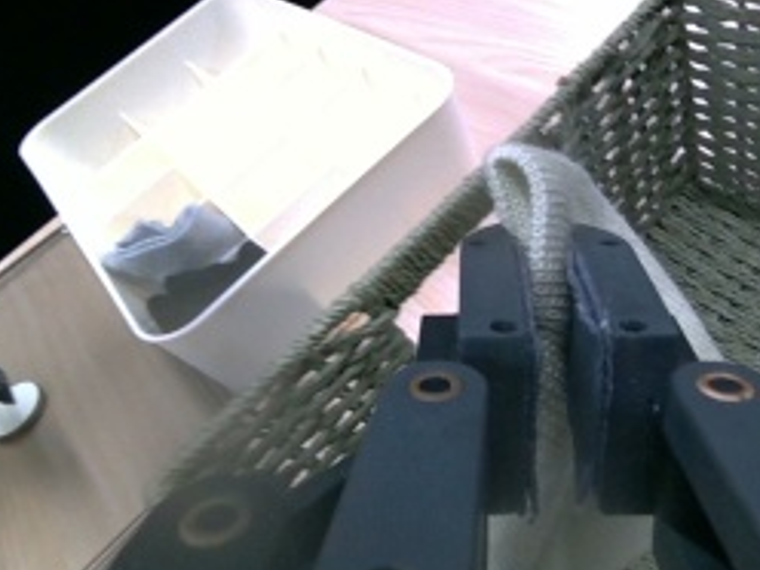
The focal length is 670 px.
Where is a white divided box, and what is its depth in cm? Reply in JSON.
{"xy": [240, 90], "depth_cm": 49.5}
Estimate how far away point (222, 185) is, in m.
0.400
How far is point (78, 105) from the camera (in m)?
0.480
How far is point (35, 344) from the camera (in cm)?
44.0
